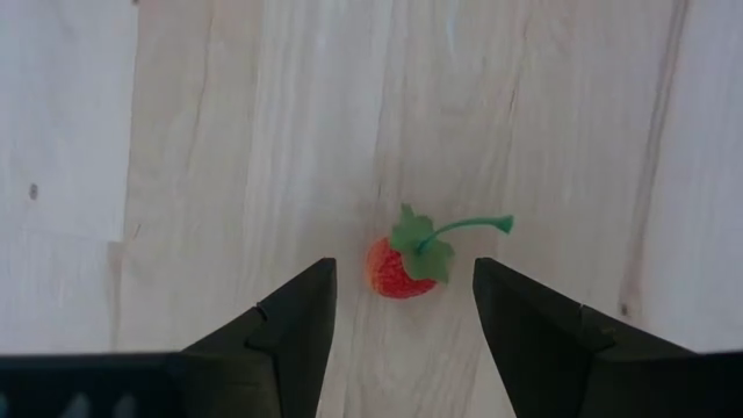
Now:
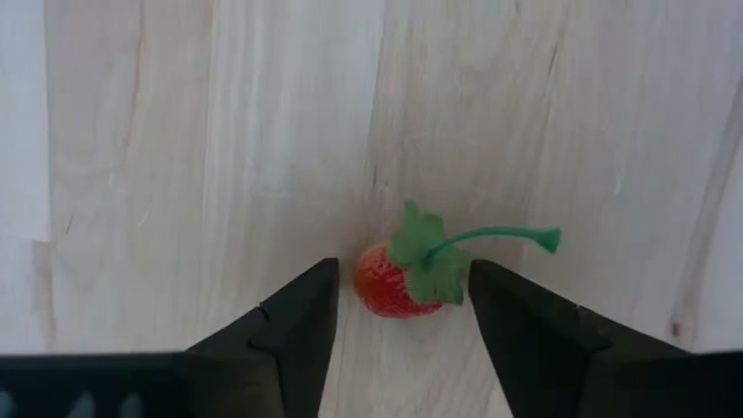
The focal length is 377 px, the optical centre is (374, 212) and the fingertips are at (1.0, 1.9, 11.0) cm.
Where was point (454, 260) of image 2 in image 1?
[442, 248]
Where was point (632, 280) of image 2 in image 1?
[584, 267]
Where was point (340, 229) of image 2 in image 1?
[352, 230]
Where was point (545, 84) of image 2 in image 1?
[507, 118]
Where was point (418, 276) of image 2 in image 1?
[412, 258]
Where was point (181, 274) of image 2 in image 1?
[223, 270]
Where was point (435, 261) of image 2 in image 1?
[426, 250]
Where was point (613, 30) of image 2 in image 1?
[554, 80]
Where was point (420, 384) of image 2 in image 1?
[418, 359]
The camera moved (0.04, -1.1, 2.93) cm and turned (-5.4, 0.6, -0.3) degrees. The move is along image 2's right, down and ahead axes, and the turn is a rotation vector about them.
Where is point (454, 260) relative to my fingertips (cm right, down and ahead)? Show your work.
Same point in image 1: (442, 248)
Lens distortion: small
Without the rotation = (442, 248) rotated by (5.4, -0.6, 0.3) degrees = (438, 213)
Disparity in y = 213 − 260 = -47 px
Pixels from centre = 213 − 212 = 1 px
Depth = (focal length × move down − pixels from centre × move ahead) / disparity = (377 × (-1.1) − 1 × 2.93) / (-47) = (-414.7 − 2.93) / (-47) = -417.63 / (-47) = 8.9 cm
Right of the camera = (x − centre x) × depth / focal length = (454 − 374) × 8.9 / 377 = 1.9 cm
Down from the camera = (y − centre y) × depth / focal length = (260 − 212) × 8.9 / 377 = 1.1 cm
From the fingertips = (right, down, depth) − fingertips = (1.9, 1.1, 8.9) − (1.0, 1.9, 11.0) = (0.9, -0.8, -2.1) cm
Between the fingers? maybe
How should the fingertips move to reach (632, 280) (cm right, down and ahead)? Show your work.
Same point in image 1: (584, 267)
Lens distortion: small
Without the rotation = (584, 267) rotated by (5.4, -0.6, 0.3) degrees = (577, 232)
Disparity in x = 577 − 632 = -55 px
Pixels from centre = 577 − 374 = 203 px
Depth = (focal length × move right − pixels from centre × move ahead) / disparity = (377 × 0.04 − 203 × 2.93) / (-55) = (15.08 − 594.79) / (-55) = -579.71 / (-55) = 10.5 cm
Right of the camera = (x − centre x) × depth / focal length = (632 − 374) × 10.5 / 377 = 7.2 cm
Down from the camera = (y − centre y) × depth / focal length = (280 − 212) × 10.5 / 377 = 1.9 cm
From the fingertips = (right, down, depth) − fingertips = (7.2, 1.9, 10.5) − (1.0, 1.9, 11.0) = (6.2, 0.0, -0.5) cm
Between the fingers? no
